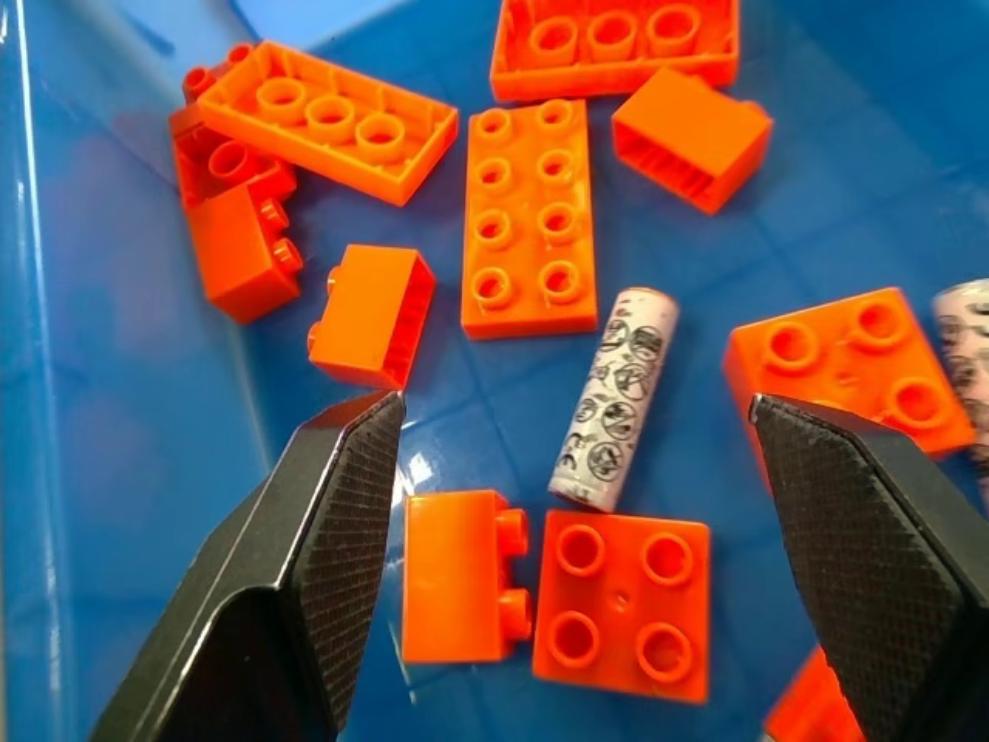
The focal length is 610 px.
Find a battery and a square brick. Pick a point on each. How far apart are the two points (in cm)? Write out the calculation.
Battery: pixel (614, 399), depth ≈ 13.0 cm
Square brick: pixel (623, 608), depth ≈ 11.4 cm
Difference in the image plane ≈ 3.8 cm
Depth difference = 13.0 − 11.4 = 1.6 cm
Total distance = √(difference in the image plane² + depth difference²) = √(3.8² + 1.6²) = 4.1 cm
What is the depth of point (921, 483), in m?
0.068
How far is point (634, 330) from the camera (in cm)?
13.5
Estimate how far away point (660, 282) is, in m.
0.149
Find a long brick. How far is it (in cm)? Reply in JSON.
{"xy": [529, 215], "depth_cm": 15.4}
